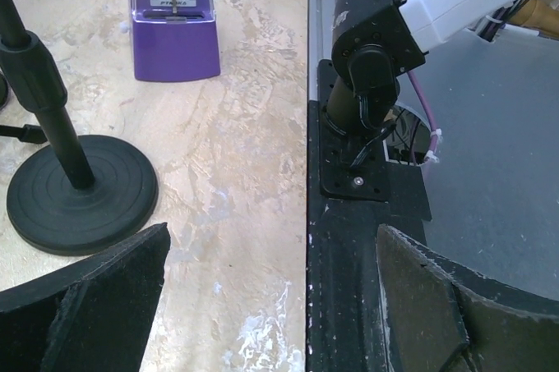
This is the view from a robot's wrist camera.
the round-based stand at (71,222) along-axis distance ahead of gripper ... 7 cm
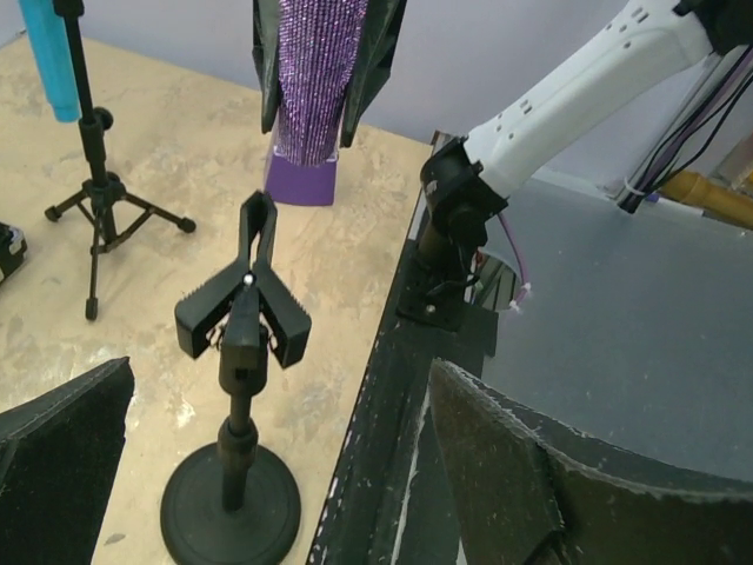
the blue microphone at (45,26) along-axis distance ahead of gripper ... 37 cm
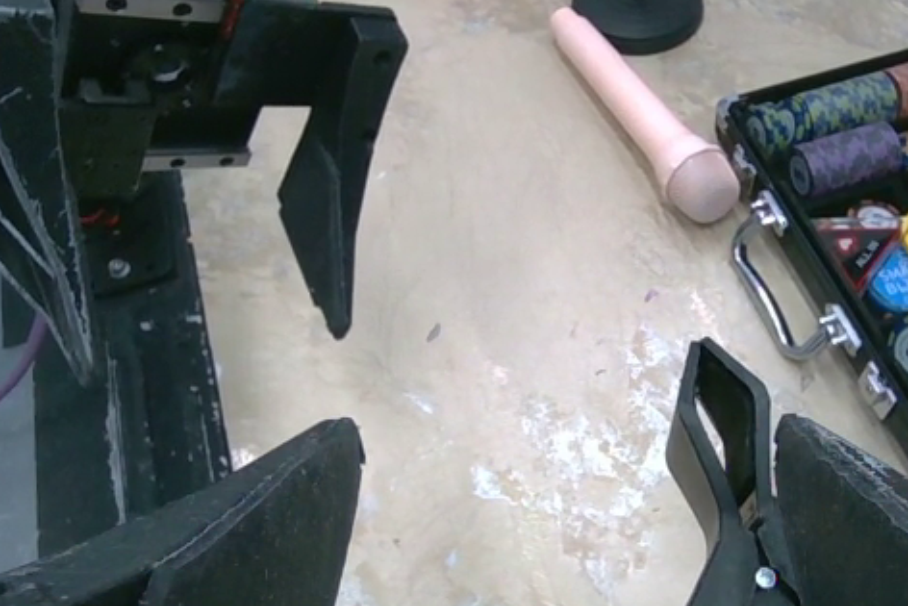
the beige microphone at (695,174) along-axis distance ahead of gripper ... 37 cm
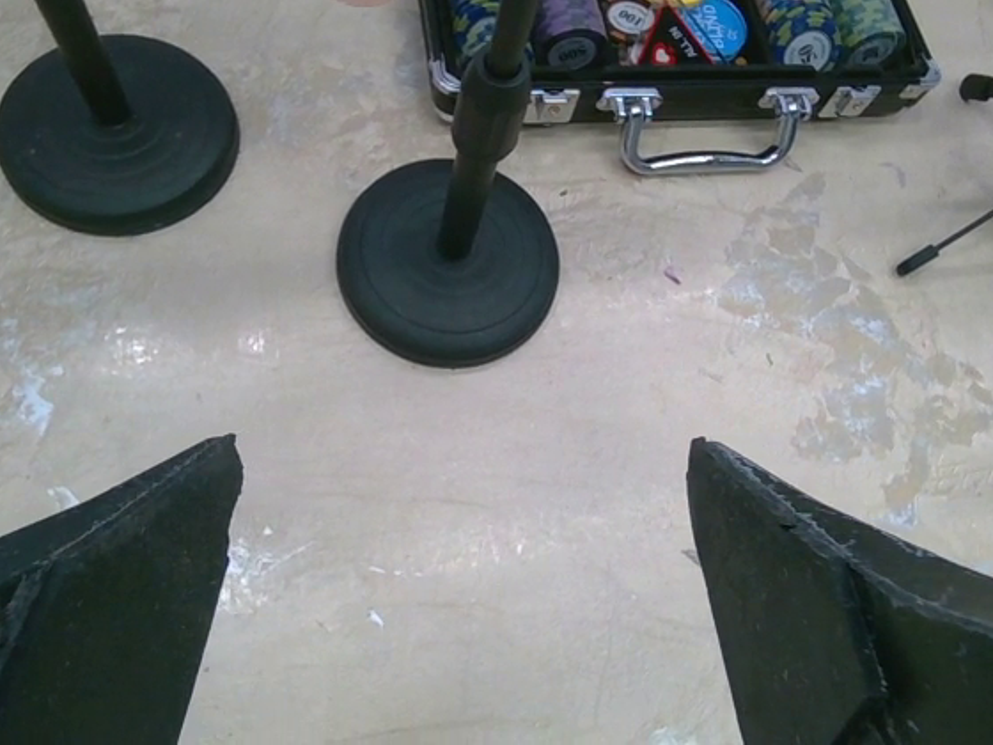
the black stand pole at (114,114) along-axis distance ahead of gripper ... 23 cm
